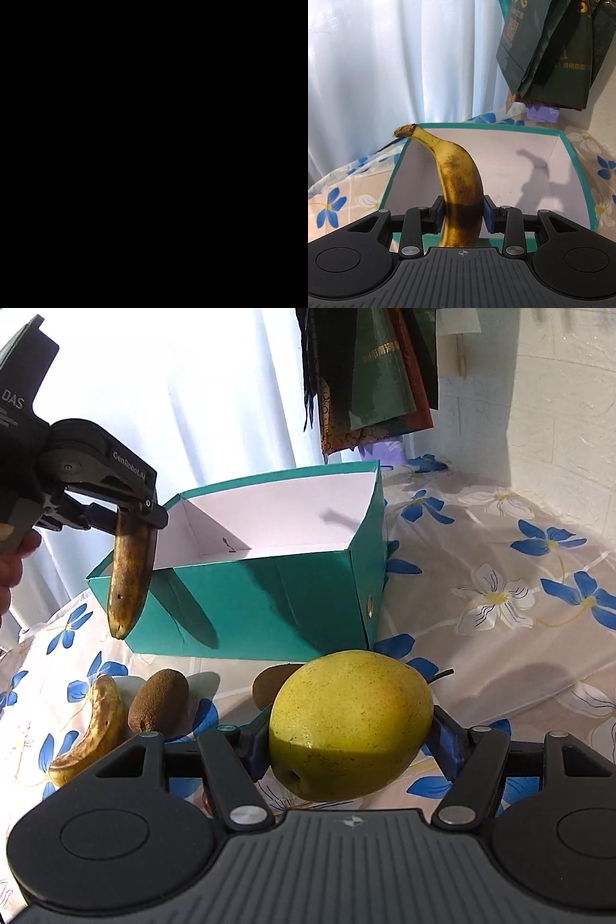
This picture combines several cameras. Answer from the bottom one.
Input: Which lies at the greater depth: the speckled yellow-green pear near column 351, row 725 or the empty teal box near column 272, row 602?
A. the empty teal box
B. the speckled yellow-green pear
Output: A
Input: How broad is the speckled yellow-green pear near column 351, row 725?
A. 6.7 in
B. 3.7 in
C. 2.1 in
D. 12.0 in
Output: C
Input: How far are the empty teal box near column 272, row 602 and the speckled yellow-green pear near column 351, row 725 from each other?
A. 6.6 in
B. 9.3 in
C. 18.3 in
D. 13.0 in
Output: A
